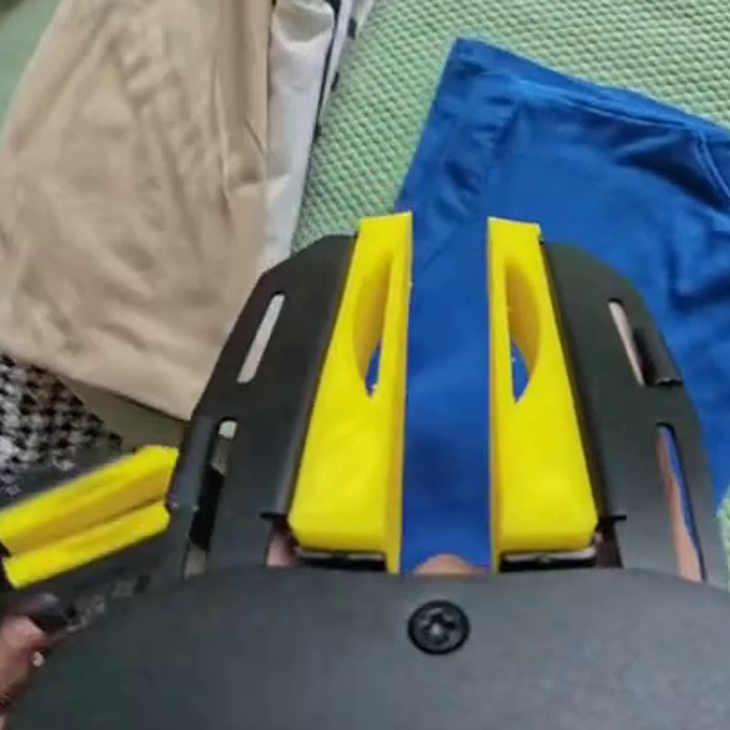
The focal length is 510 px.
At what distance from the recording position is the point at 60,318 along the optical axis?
13.37 inches

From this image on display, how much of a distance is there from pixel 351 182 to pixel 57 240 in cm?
21.5

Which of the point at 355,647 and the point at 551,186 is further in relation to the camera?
the point at 551,186

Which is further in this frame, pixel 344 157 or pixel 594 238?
pixel 344 157

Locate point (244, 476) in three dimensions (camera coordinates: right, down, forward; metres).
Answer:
(-0.018, 0.017, 0.075)

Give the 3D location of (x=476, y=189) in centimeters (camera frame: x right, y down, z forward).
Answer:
(6.1, -9.7, 26.5)

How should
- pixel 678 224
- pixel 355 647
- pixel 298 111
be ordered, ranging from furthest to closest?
1. pixel 298 111
2. pixel 678 224
3. pixel 355 647

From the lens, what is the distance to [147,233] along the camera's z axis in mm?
308

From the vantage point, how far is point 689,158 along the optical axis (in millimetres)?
219

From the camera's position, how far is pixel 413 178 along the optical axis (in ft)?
0.94

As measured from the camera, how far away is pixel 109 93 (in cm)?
29.3

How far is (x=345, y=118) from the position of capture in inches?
12.22

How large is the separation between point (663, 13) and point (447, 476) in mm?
313

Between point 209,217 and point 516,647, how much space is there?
0.29 m

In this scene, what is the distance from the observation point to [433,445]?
286 millimetres

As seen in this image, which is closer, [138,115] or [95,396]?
[138,115]

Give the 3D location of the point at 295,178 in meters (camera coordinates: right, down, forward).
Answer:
(-0.042, -0.104, 0.277)

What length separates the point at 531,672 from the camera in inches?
1.87

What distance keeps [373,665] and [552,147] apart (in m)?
0.27

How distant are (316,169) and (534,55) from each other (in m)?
0.16

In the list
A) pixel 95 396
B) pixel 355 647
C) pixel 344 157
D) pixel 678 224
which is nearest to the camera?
pixel 355 647

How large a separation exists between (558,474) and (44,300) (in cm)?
38.1

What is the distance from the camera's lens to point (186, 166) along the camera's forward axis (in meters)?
0.29
